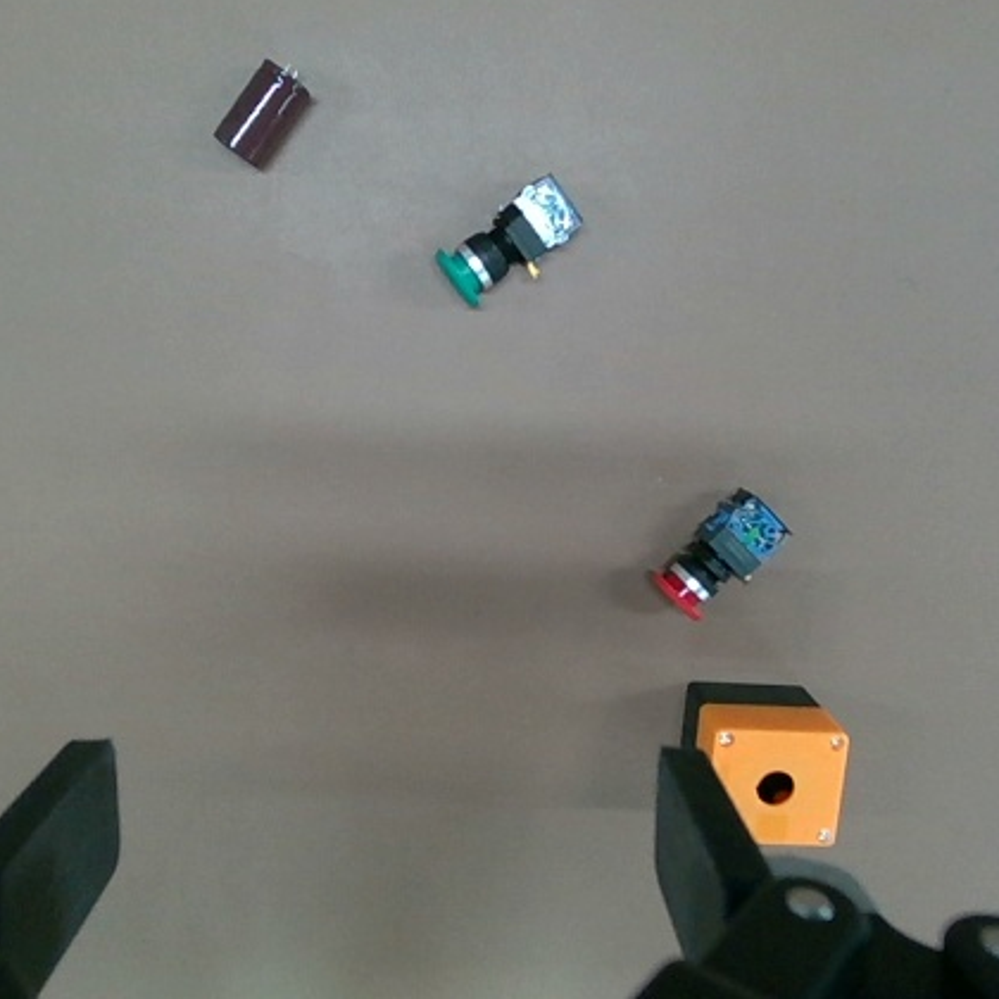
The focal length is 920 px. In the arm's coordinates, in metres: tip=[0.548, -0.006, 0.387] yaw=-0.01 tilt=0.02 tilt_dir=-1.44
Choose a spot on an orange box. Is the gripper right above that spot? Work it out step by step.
Orange box: at (778, 755)
Spot straight below the gripper: (429, 444)
Error right in the picture ≈ 0.196 m
Error up in the picture ≈ -0.173 m
Picture right, in the arm's axes = (cos(yaw), sin(yaw)) = (cos(-0.01), sin(-0.01)) = (1.000, -0.010)
Picture up, in the arm's axes = (-sin(yaw), cos(yaw)) = (0.010, 1.000)
Move = error right · picture right + error up · picture up = 0.196 · (1.000, -0.010) + (-0.173) · (0.010, 1.000) = (0.194, -0.175) m
Goal = tip + move = (0.548, -0.006) + (0.194, -0.175) = (0.742, -0.181) m
Length of the move = √(0.194² + (-0.175)²) = 0.261 m
Lined up (within 0.02 m)? 0.261 ≥ 0.02, so no
